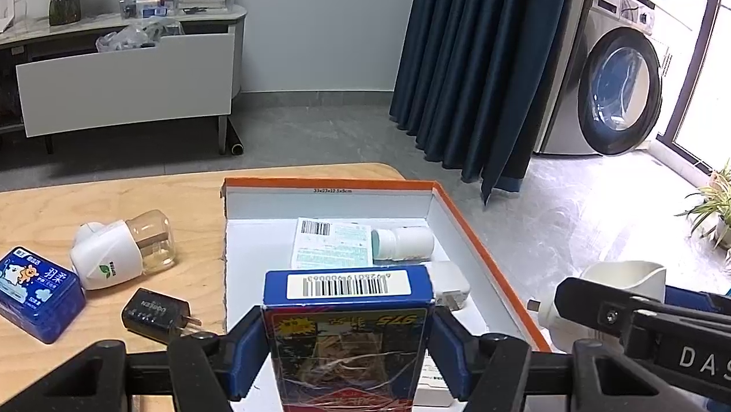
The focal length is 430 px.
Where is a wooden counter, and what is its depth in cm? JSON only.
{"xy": [6, 377], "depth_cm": 23.2}
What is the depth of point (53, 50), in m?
0.912
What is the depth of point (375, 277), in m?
0.143
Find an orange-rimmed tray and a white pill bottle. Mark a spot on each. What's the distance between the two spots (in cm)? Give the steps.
Orange-rimmed tray: at (461, 246), depth ~ 41.3 cm
White pill bottle: at (403, 243), depth ~ 39.8 cm
Offset in the image plane ~ 6.0 cm
Depth offset = 41.3 - 39.8 = 1.5 cm
Distance = sqrt(offset in the image plane**2 + depth offset**2) = sqrt(6.0**2 + 1.5**2) = 6.2 cm
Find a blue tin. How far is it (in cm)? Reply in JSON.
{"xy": [32, 293], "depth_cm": 26.6}
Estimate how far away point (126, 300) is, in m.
0.324
